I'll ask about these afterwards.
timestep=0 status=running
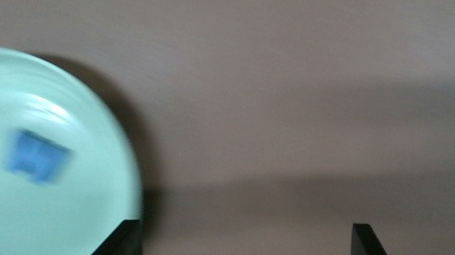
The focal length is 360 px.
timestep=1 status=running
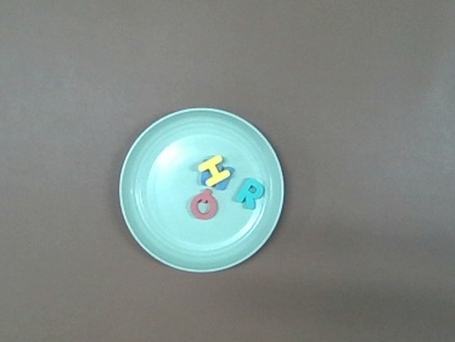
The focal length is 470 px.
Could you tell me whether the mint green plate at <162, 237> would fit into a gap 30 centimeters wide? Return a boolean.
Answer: true
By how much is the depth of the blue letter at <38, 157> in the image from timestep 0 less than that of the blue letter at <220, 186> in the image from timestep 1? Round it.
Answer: 34 centimeters
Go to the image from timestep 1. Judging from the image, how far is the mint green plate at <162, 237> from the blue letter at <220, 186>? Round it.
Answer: 10 centimeters
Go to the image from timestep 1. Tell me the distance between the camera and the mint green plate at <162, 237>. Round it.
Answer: 60 centimeters
